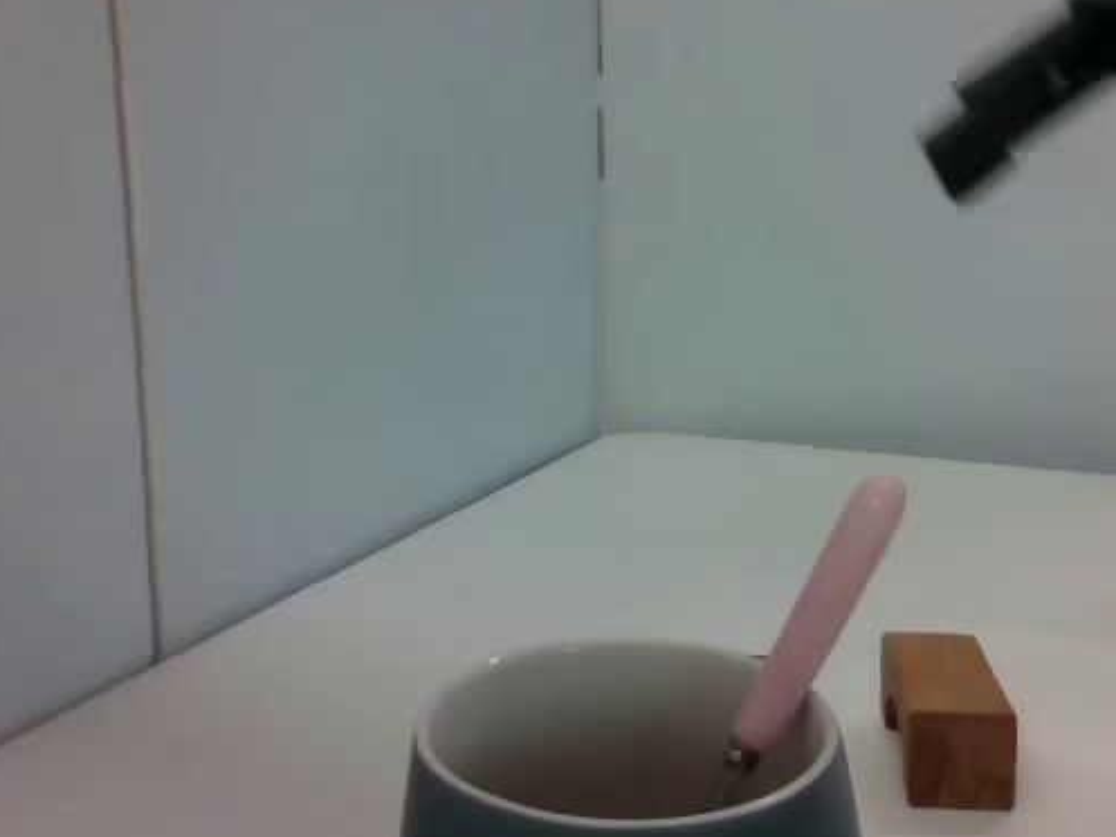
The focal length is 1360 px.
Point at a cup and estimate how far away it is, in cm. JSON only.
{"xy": [627, 799], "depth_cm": 26.8}
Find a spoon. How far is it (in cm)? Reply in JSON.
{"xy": [829, 609], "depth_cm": 25.7}
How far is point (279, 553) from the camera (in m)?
0.554
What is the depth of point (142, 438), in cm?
48.0
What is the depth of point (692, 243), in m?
0.797
